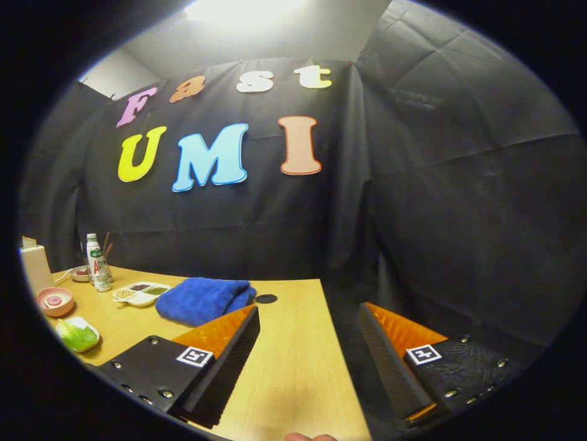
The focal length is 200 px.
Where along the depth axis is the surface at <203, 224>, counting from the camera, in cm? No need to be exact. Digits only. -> 73
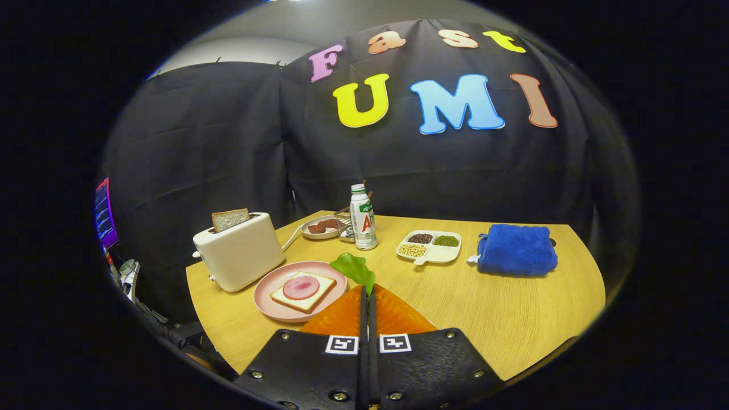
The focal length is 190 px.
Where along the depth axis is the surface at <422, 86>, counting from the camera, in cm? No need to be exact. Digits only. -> 57
